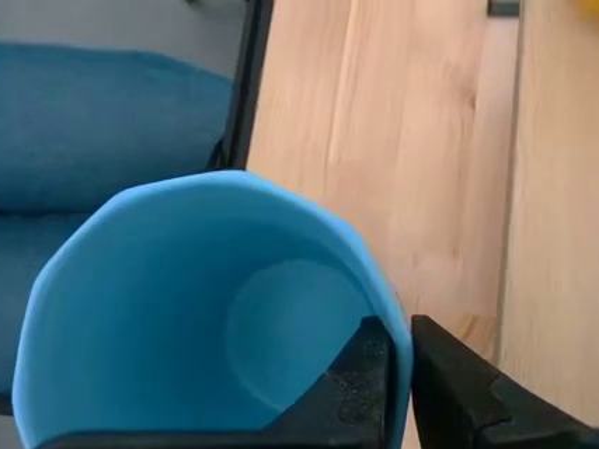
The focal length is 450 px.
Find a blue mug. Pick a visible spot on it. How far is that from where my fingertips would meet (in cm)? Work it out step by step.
Where the fingertips would meet: pixel (400, 335), depth ≈ 10.9 cm
Blue mug: pixel (208, 292), depth ≈ 14.9 cm
Forward = object depth - fingertip depth = 14.9 - 10.9 = 4.0 cm
Right of the fingertips ≈ -5.9 cm
Down from the fingertips ≈ -0.7 cm
Total distance = √(forward² + right² + down²) = √(4.0² + (-5.9)² + (-0.7)²) = 7.2 cm
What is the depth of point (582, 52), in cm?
13.6
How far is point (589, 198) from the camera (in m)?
0.13
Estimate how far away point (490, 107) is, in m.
0.29
